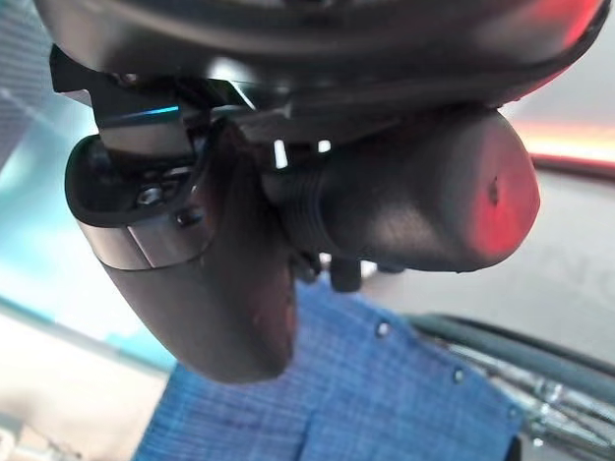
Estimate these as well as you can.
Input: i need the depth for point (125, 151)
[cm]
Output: It's 6.7 cm away.
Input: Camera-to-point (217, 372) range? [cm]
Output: I'd estimate 8.5 cm.
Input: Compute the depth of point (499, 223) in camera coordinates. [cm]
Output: 7.2 cm or so.
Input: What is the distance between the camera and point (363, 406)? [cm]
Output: Looks like 19.8 cm.
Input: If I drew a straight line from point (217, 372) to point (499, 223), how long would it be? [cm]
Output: Close to 8.5 cm.
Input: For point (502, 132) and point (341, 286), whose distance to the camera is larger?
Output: Point (341, 286), it's more distant.
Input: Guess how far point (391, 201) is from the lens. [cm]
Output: I'd say 7.5 cm.
